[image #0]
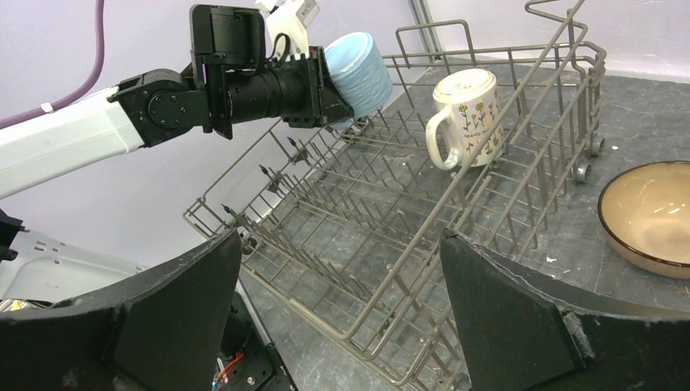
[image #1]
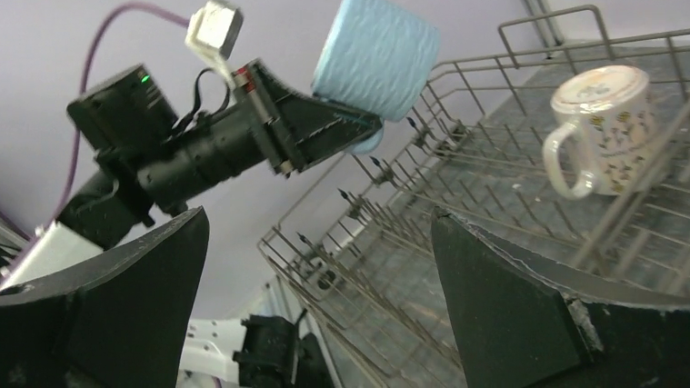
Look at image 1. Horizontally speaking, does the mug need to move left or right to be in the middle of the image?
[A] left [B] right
[A]
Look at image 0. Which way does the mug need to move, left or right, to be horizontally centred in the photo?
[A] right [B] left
[B]
